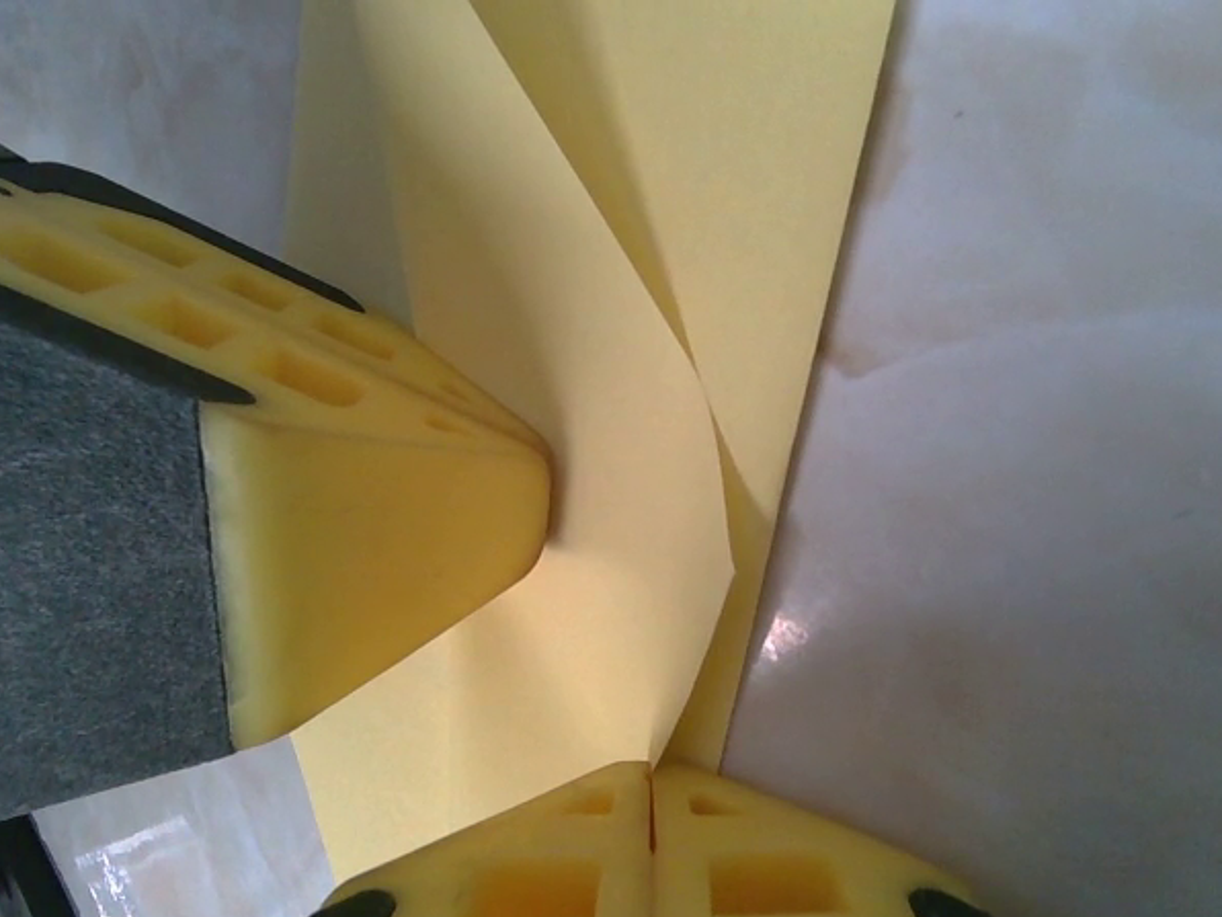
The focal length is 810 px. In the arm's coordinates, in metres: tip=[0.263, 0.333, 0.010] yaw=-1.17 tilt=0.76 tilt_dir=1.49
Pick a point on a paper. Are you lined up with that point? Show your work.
Paper: at (624, 175)
Where the gripper would land, going straight down: (657, 801)
Offset right in the image ≈ -0.003 m
Offset up in the image ≈ 0.071 m
Image right, in the arm's axes = (cos(yaw), sin(yaw)) = (cos(-1.17), sin(-1.17)) = (0.390, -0.921)
Image up, in the arm's axes = (-sin(yaw), cos(yaw)) = (0.921, 0.390)
Move = offset right × image right + offset up × image up = -0.003 × (0.390, -0.921) + 0.071 × (0.921, 0.390) = (0.064, 0.030) m
Target = tip + move = (0.263, 0.333) + (0.064, 0.030) = (0.327, 0.363) m
Distance to move = √(0.064² + 0.030²) = 0.071 m
Lined up (within 0.02 m)? 0.071 ≥ 0.02, so no
